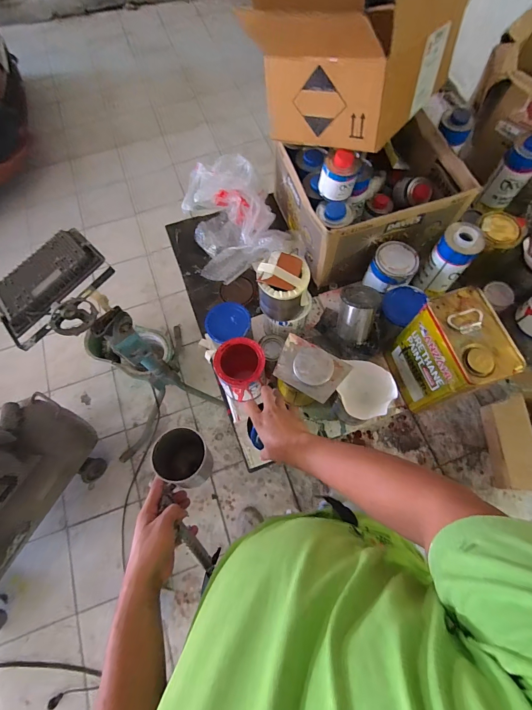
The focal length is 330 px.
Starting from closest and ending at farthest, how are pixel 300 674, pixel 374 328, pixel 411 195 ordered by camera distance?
pixel 300 674 < pixel 374 328 < pixel 411 195

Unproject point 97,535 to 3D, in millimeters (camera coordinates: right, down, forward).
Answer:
(-698, 748, 1375)

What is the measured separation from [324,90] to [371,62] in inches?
3.77

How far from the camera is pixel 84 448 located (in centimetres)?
122.9

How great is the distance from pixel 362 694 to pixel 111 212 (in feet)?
7.985

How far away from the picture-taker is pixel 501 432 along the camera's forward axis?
1.218m

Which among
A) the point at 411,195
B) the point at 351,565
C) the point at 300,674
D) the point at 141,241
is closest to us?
the point at 300,674

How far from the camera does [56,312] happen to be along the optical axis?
69.2 cm

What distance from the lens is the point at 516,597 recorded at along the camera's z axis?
20.8 centimetres

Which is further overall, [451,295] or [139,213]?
[139,213]

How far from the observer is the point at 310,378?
2.087 feet

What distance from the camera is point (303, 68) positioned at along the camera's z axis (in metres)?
0.610

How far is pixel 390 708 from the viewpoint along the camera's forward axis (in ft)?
0.577

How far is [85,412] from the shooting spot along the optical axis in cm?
155.4

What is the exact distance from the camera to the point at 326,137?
666mm

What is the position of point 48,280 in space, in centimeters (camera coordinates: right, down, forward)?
(-50.9, -17.5, 77.6)

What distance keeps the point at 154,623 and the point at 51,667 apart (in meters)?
1.330

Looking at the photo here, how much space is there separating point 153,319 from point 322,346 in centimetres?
117.1

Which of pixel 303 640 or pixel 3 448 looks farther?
pixel 3 448

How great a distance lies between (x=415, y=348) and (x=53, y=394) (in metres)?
1.656

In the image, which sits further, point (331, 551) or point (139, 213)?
point (139, 213)

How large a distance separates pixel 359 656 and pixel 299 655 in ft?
0.155

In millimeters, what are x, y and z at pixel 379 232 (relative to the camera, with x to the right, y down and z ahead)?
(263, -284, 770)
